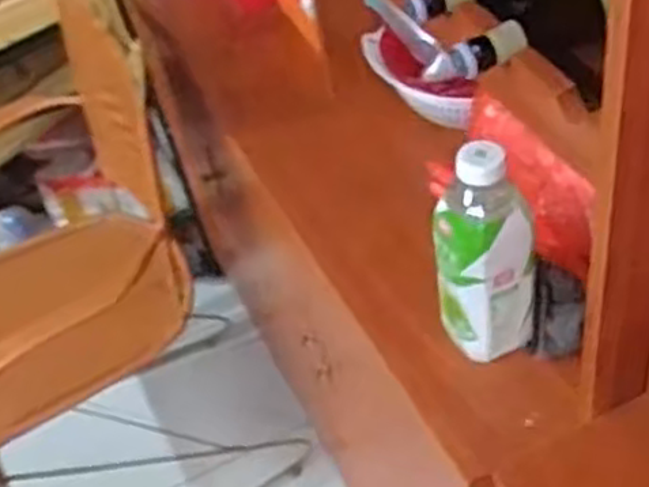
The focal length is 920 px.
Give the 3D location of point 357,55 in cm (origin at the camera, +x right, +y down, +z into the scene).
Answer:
(4.3, -22.4, 112.7)

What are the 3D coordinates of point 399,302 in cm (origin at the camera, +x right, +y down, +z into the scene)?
(7.8, 6.1, 92.8)

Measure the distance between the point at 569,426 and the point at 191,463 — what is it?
1.027m

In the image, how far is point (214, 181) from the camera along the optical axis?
1522 mm

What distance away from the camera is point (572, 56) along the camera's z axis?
27.43 inches

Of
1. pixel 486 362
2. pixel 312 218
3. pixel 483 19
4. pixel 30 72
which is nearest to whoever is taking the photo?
pixel 483 19

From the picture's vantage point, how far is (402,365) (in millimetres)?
866

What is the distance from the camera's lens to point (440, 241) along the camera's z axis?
2.575ft

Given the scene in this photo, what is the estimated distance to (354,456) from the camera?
146.7 cm

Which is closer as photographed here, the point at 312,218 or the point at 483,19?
the point at 483,19

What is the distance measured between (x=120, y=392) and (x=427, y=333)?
1.088 metres

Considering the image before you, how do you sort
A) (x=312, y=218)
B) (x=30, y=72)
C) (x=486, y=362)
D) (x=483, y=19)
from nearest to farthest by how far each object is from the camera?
(x=483, y=19)
(x=486, y=362)
(x=312, y=218)
(x=30, y=72)

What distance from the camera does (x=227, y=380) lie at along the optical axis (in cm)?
190.4

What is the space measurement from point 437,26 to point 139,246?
60.7 cm

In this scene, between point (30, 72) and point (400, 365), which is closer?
point (400, 365)

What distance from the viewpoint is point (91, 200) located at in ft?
6.282

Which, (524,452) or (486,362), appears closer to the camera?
(524,452)

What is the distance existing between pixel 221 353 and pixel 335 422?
47.5cm

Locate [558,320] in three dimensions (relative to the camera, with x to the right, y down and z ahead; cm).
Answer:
(21.9, 7.2, 83.5)

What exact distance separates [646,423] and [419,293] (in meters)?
0.269

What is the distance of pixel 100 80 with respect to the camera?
1484 millimetres

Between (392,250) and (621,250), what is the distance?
35.4 cm

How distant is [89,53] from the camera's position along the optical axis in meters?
1.468
